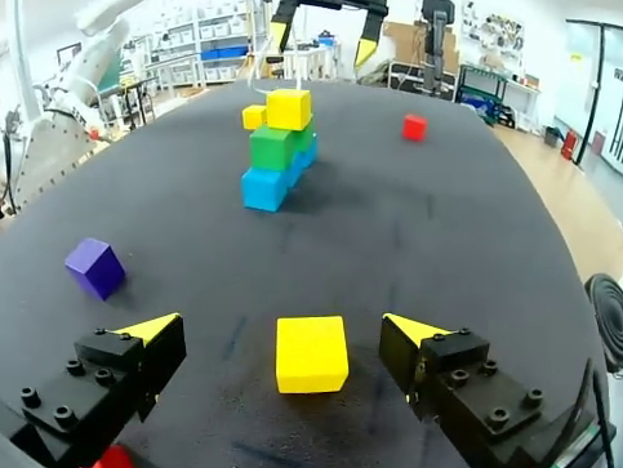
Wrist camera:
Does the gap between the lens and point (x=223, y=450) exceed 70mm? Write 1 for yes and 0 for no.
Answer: 1
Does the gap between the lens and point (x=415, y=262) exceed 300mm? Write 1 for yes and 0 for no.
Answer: 0
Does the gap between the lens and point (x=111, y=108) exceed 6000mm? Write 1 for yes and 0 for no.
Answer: 0
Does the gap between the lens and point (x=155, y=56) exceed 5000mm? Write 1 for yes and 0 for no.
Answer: 0
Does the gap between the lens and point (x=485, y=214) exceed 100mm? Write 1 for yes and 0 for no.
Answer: 1
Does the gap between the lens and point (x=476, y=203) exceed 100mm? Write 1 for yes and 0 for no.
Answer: 1
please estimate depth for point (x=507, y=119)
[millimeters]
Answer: The depth is 3195mm.
